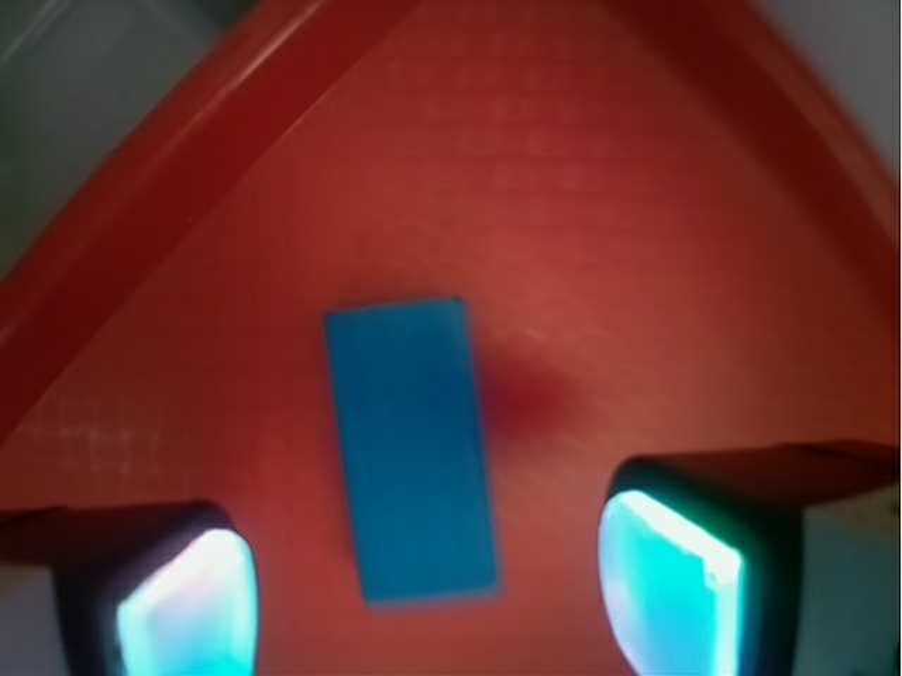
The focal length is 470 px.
Can you estimate how long the block is? I need it in centimetres. 7.0 cm
Would you mind estimating how wide the block is? I need it in centimetres. 3.3 cm
